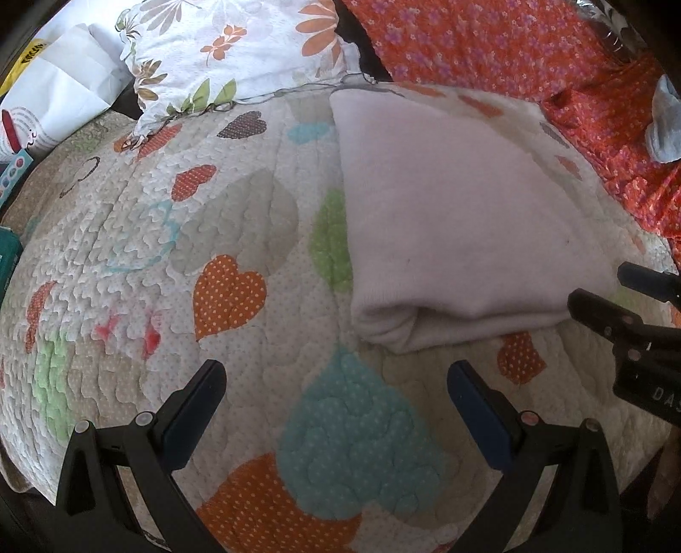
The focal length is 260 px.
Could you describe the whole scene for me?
The view looks down on a quilted cover with orange, red, teal and green shapes, and a folded pale pink cloth rests on it. Behind are a white pillow with a leaf and flower print and some red floral fabric, with a few other items at the left edge. Black gripper parts reach in from the bottom and the right.
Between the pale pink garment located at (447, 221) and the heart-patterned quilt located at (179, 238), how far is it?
207 mm
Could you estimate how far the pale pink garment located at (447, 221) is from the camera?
133 mm
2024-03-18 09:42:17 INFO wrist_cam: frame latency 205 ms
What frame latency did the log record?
205 ms
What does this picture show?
A folded pale pink cloth lies on a quilt decorated with hearts, with pillows or other fabrics behind it and dark gripper fingers in the foreground.
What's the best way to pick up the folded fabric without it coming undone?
Slide a support underneath and lift it from below, keeping the folded layers together.
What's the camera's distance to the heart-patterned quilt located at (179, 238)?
195 mm
